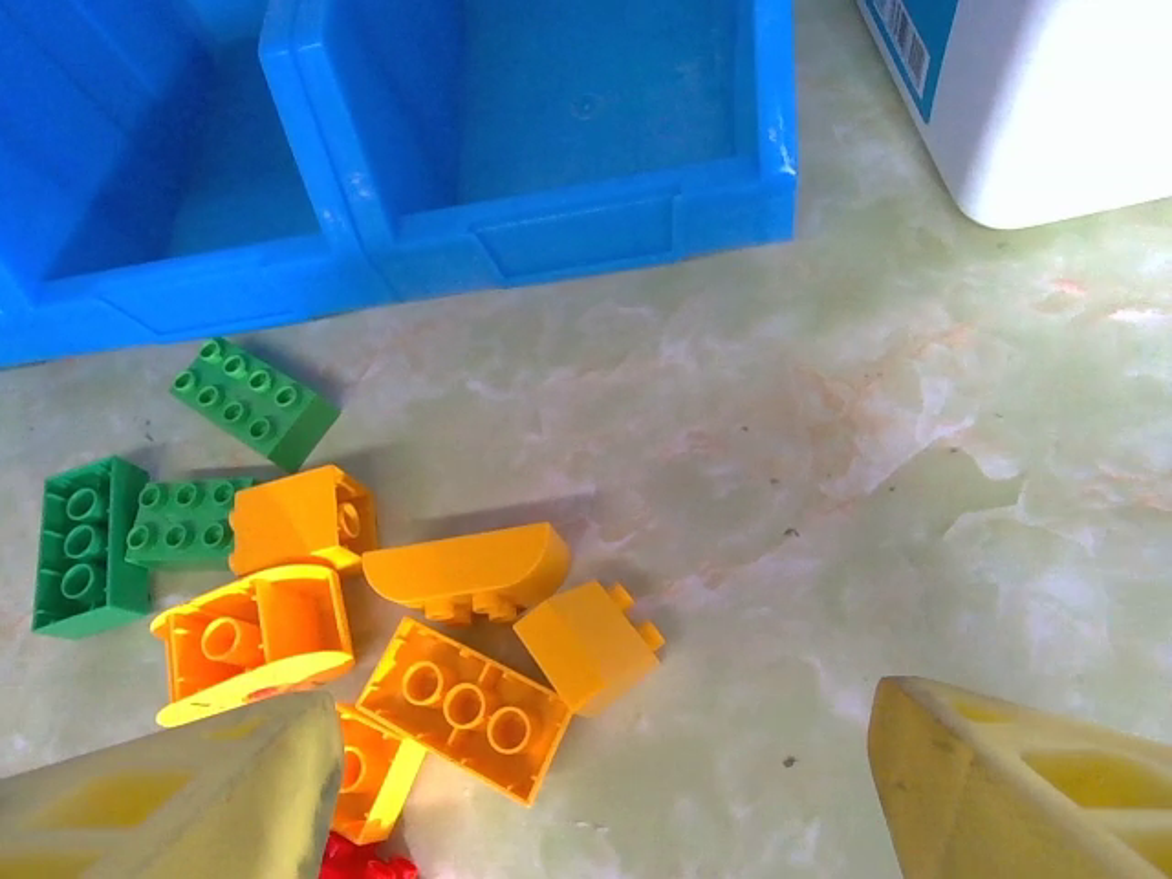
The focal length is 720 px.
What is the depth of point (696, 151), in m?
0.313
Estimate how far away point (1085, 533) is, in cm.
22.3
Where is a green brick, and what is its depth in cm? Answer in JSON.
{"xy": [229, 385], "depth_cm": 29.0}
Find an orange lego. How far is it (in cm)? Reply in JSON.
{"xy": [442, 694], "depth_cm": 22.0}
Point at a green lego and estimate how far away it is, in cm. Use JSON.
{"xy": [180, 530], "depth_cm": 26.5}
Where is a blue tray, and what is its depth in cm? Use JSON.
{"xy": [405, 147], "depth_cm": 27.3}
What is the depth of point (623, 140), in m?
0.324
